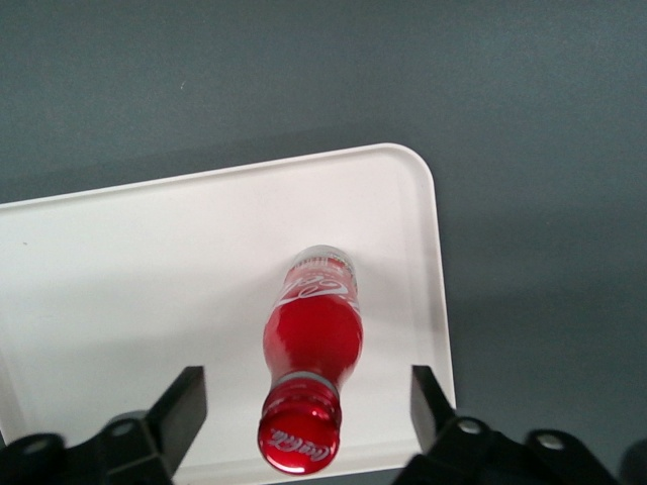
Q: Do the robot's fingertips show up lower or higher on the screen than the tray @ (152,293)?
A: lower
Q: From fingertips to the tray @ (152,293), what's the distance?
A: about 20.6 cm
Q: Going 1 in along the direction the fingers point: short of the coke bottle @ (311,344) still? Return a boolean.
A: false
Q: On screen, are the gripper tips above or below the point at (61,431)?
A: above
